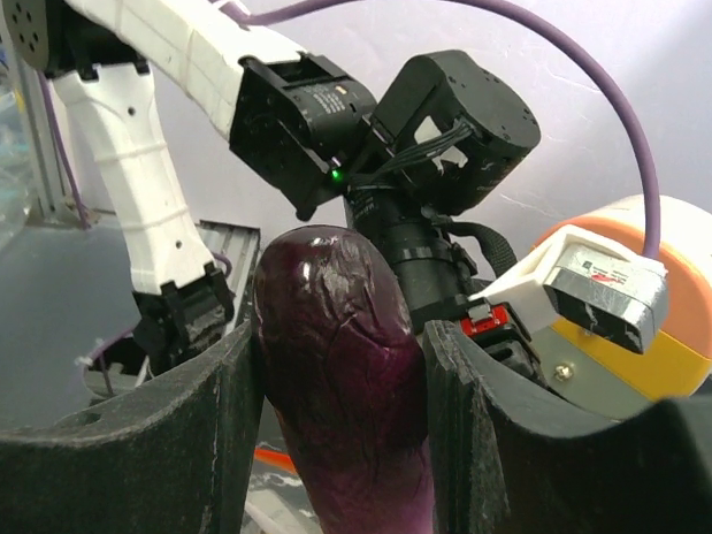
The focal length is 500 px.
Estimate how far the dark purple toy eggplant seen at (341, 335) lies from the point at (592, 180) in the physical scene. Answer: 75.4 centimeters
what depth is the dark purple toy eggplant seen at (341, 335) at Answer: 12.0 centimeters
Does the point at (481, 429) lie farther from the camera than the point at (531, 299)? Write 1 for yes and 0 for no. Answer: 0
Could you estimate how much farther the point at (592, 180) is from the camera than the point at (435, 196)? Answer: 51.0 centimeters
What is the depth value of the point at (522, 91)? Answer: 67.9 centimeters
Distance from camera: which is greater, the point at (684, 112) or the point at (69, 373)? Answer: the point at (684, 112)
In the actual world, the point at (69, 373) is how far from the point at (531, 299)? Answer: 52.5 centimeters
